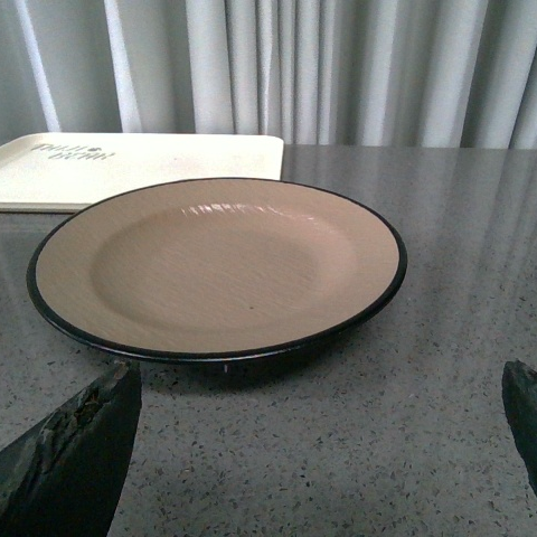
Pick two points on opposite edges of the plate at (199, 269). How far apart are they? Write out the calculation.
Real size ≈ 21.2 cm
Edge pixels: (27, 276), (405, 262)
Size in pixels = √((405 − 27)² + (276 − 262)²) = 378 px
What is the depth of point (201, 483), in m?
0.189
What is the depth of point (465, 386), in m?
0.240
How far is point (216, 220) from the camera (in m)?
0.355
